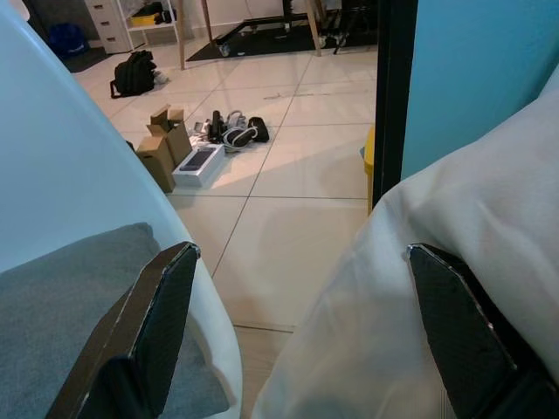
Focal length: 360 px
Seen from the camera, of the surface at column 235, row 167 and the grey cushion at pixel column 61, row 297 the further one is the surface at column 235, row 167.
The estimated depth of the surface at column 250, row 328 from the camera is 85.0 cm.
The surface at column 539, row 241 appears at a camera distance of 7.3 cm.
The direct distance between the grey cushion at pixel column 61, row 297 and the surface at column 539, row 241 works out to 37.7 cm.
A straight line from the surface at column 250, row 328 to the surface at column 447, row 360 would be 82.2 cm long.
Out of the surface at column 107, row 281 and the surface at column 105, row 321, closest to the camera is the surface at column 105, row 321.
The depth of the surface at column 447, row 360 is 7.7 cm.
The distance from the camera to the surface at column 539, row 222 is 7.6 cm.
